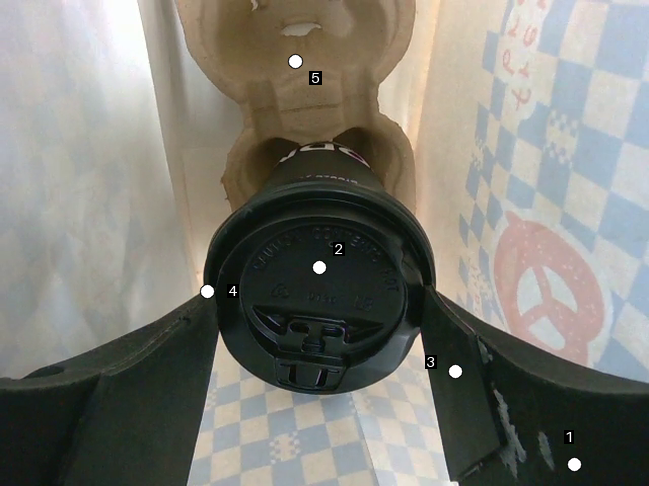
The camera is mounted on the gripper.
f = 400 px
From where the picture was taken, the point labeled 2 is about 0.138m away.
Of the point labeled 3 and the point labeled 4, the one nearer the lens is the point labeled 3.
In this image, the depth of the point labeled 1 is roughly 0.060m.
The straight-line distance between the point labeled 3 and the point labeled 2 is 0.055m.
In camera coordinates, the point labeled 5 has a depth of 0.196m.
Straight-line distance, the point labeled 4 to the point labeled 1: 0.114m.
